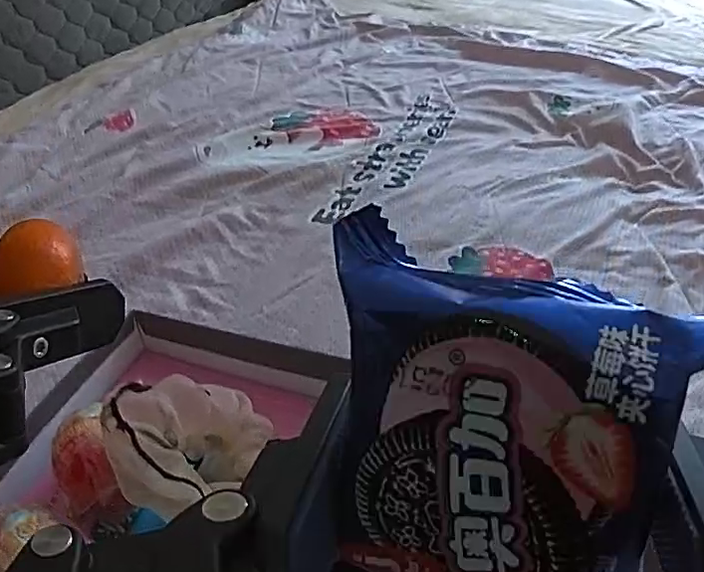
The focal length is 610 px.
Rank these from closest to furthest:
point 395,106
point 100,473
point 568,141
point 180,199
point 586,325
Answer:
point 586,325 < point 100,473 < point 180,199 < point 568,141 < point 395,106

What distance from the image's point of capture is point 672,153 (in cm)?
53.4

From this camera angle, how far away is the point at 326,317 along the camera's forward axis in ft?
1.311

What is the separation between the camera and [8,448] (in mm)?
104

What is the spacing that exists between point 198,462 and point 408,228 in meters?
0.277

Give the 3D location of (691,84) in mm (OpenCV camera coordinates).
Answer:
(431, -261, 669)

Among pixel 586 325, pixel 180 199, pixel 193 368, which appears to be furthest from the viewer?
pixel 180 199

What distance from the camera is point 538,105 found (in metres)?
0.628

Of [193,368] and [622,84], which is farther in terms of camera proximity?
[622,84]

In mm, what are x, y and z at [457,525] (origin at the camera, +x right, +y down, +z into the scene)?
(15, 38, 91)

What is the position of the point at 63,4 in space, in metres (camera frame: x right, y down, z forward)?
(-0.493, -0.426, 0.838)

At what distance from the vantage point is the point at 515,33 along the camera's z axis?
0.863m

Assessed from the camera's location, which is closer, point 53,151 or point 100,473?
point 100,473

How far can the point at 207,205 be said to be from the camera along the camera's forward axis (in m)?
0.503

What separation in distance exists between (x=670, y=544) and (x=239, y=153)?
543 millimetres

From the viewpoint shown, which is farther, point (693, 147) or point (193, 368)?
point (693, 147)

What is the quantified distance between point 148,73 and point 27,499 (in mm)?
625

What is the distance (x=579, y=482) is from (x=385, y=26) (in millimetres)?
915

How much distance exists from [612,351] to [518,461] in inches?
0.86

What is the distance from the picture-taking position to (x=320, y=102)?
2.178ft

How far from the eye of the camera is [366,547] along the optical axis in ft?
0.322

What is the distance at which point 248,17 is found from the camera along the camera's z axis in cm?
88.3

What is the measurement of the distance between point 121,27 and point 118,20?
0.014 m
